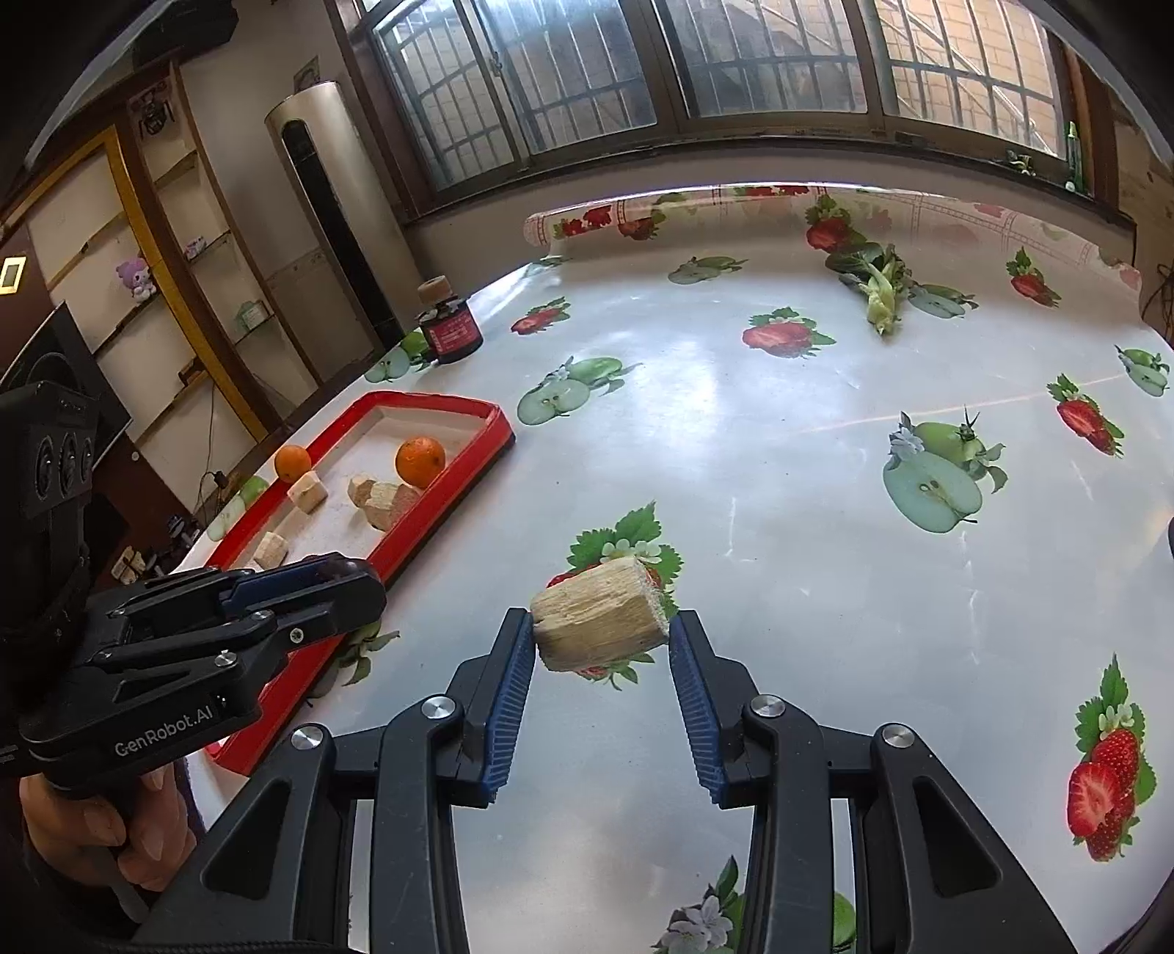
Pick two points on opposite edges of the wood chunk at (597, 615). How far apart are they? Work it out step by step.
Real span ≈ 2.6 cm
Edge pixels: (583, 572), (612, 661)
Span in the image = √((612 - 583)² + (661 - 572)²) = 94 px
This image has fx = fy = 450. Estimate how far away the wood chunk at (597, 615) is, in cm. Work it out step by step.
Distance from the camera = focal length × real span / span in the image = 450 × 2.6 / 94 = 12.4 cm
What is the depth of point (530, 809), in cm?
14.7
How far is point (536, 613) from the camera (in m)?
0.123
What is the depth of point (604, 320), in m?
0.422
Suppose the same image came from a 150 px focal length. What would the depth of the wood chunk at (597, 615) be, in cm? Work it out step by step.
Distance from the camera = focal length × real span / span in the image = 150 × 2.6 / 94 = 4.1 cm
